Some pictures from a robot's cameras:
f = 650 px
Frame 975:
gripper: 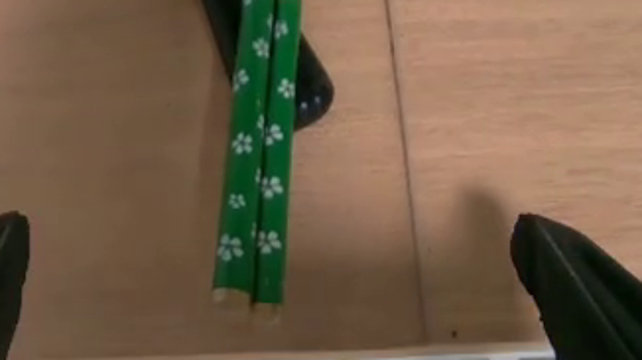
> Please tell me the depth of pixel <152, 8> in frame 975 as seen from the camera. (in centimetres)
16.7
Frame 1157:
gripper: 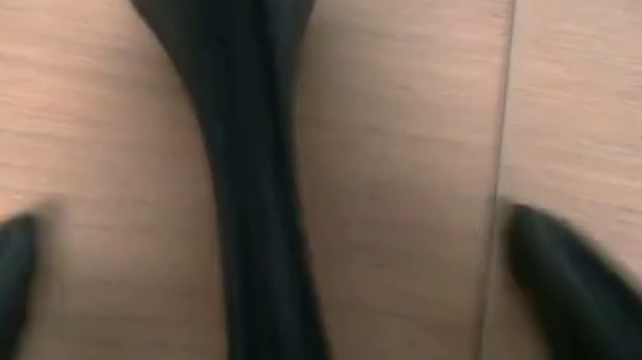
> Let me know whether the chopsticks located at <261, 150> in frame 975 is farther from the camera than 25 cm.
No
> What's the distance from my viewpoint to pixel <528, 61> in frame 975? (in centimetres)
16.5
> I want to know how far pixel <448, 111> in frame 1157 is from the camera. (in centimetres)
15.9
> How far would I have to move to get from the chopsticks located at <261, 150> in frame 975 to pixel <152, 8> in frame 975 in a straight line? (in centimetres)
5.4
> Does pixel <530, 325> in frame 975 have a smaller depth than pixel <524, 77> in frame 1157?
Yes
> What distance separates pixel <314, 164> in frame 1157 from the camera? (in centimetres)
15.2
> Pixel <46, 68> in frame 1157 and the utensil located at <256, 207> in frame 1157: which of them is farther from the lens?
pixel <46, 68> in frame 1157
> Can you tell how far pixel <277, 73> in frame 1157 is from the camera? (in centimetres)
14.4
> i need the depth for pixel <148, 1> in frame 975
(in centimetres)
16.8
